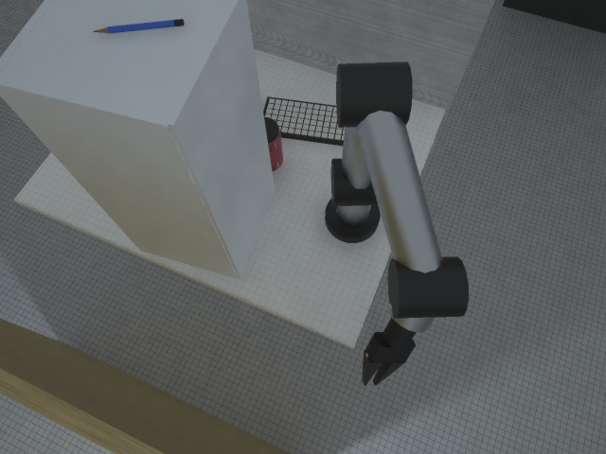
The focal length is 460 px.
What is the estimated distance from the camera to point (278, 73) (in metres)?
1.41

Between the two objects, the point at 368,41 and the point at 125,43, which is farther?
the point at 368,41

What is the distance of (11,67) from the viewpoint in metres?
0.62

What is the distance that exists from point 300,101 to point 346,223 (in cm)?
42.9

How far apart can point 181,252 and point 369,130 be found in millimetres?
544

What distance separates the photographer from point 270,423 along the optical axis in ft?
5.31

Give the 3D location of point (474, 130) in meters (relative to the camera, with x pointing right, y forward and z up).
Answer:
(0.798, 2.131, 0.446)

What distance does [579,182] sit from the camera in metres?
2.01

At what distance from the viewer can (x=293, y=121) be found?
130.7 centimetres

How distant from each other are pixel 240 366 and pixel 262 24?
1.18 metres

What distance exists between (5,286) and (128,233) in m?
1.15

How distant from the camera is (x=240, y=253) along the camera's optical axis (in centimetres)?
106.0

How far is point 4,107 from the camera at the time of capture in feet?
7.34

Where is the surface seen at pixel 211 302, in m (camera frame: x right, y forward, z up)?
(-0.360, 1.808, -0.297)

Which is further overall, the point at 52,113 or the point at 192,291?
the point at 192,291

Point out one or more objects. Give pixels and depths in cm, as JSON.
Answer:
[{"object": "keyboard", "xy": [305, 120], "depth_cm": 130.8}, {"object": "pencil", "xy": [142, 26], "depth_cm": 64.4}]

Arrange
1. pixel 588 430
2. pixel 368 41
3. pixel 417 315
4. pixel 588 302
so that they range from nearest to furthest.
1. pixel 417 315
2. pixel 368 41
3. pixel 588 430
4. pixel 588 302

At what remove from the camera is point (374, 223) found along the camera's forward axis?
1.15 meters
